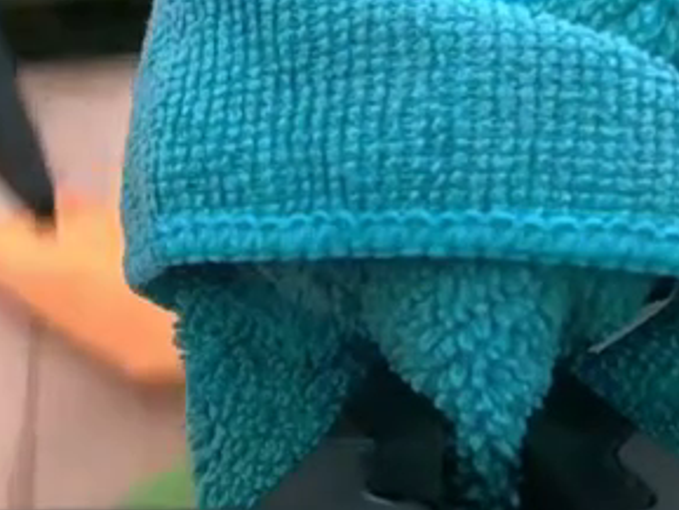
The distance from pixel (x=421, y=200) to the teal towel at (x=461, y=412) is 0.9 in.
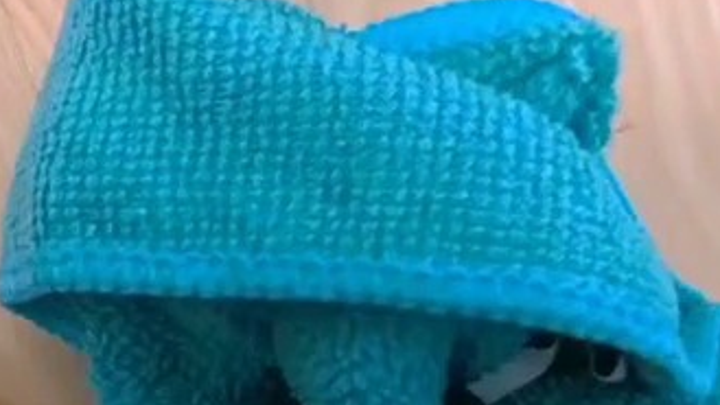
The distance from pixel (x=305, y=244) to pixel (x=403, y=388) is 0.8 in.
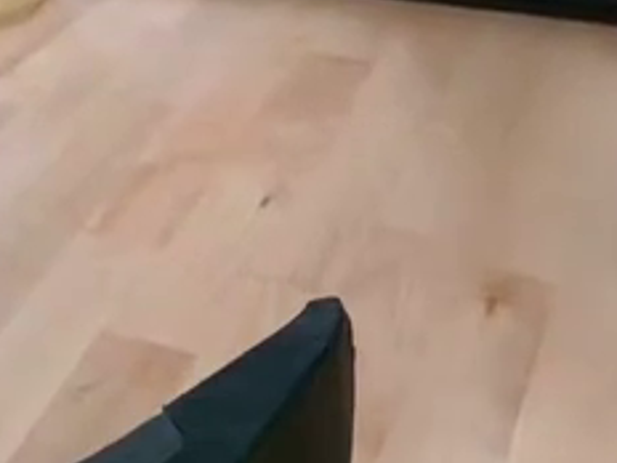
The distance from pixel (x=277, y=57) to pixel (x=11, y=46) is 7.1 in.
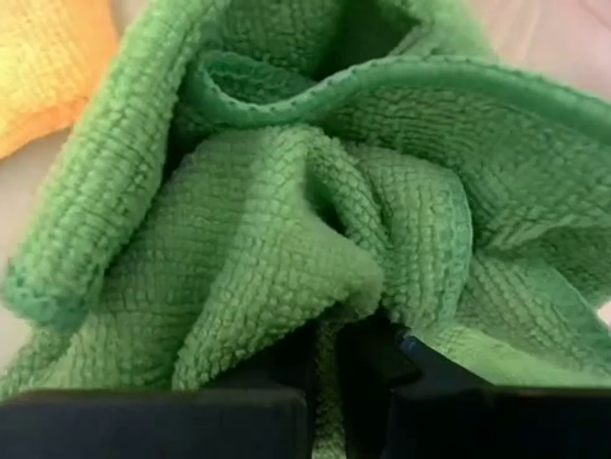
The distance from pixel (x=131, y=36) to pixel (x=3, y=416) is 2.9 in.
